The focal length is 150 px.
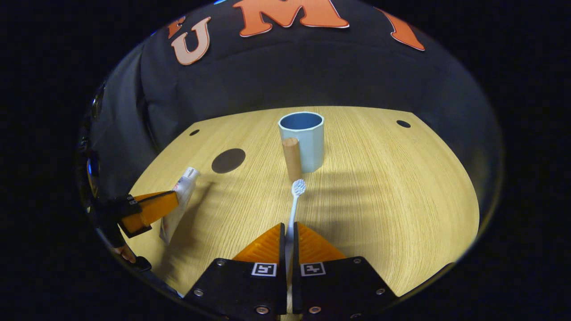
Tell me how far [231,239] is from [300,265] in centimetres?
16.5

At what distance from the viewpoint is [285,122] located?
25.1cm

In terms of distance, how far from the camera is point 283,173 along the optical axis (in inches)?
11.11

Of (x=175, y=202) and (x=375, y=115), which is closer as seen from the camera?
(x=175, y=202)

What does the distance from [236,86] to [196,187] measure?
486 millimetres

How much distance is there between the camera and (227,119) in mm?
584

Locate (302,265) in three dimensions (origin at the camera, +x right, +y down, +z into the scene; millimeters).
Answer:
(10, 72, 67)

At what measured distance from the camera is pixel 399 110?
42.8 cm

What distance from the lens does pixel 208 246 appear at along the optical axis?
0.573 ft

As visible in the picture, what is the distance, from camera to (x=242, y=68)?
1.357ft

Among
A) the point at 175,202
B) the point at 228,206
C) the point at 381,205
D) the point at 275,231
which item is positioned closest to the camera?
the point at 275,231

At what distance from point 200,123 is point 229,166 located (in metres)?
0.520

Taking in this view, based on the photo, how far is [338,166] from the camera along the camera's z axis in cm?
27.4

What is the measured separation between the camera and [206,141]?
462 millimetres

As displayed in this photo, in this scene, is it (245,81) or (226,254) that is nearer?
(226,254)

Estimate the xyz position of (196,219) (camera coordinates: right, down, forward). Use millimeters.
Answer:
(-177, 123, 219)

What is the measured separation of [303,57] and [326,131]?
0.310m

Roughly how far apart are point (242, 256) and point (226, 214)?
163mm

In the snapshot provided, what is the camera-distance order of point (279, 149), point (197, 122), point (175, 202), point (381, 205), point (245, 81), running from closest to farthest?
point (175, 202) → point (381, 205) → point (279, 149) → point (245, 81) → point (197, 122)

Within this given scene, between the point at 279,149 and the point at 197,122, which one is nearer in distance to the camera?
the point at 279,149

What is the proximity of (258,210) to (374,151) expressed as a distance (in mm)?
286

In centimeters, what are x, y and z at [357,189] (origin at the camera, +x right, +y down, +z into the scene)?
(12.5, 4.9, 22.3)

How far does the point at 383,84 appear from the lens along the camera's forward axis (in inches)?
13.74
